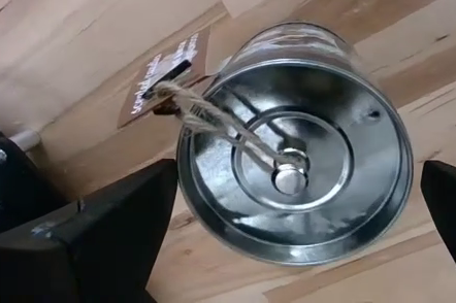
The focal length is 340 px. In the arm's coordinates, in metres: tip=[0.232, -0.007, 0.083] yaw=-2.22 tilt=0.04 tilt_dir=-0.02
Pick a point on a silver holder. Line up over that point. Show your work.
Silver holder: at (294, 171)
Spot straight below the gripper: (298, 178)
Offset right in the picture ≈ -0.001 m
Offset up in the picture ≈ 0.005 m
Picture right, in the arm's axes = (cos(yaw), sin(yaw)) = (cos(-2.22), sin(-2.22)) = (-0.605, -0.797)
Picture up, in the arm's axes = (-sin(yaw), cos(yaw)) = (0.797, -0.605)
Move = offset right * picture right + offset up * picture up = -0.001 * (-0.605, -0.797) + 0.005 * (0.797, -0.605) = (0.005, -0.002) m
New position = tip + move = (0.232, -0.007) + (0.005, -0.002) = (0.237, -0.009) m
Length of the move = sqrt(0.005^2 + (-0.002)^2) = 0.005 m
Lined up already (within 0.02 m)? 0.005 < 0.02, so yes
